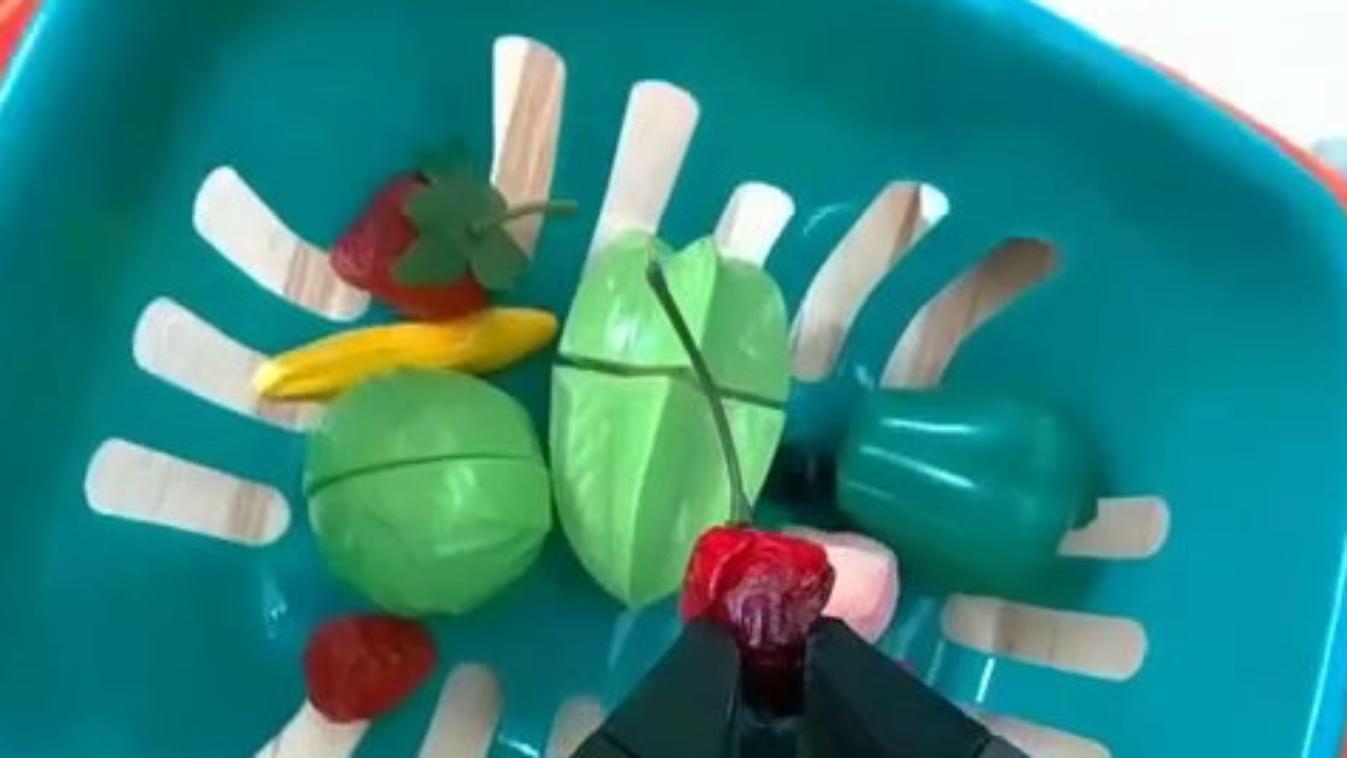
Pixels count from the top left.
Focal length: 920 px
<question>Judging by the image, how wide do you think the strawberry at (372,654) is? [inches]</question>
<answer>1.0 in.</answer>
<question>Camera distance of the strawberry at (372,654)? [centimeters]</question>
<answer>19.3 cm.</answer>
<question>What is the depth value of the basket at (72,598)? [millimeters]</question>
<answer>149 mm.</answer>
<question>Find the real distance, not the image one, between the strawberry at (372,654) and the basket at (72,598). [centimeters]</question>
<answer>5.8 cm.</answer>
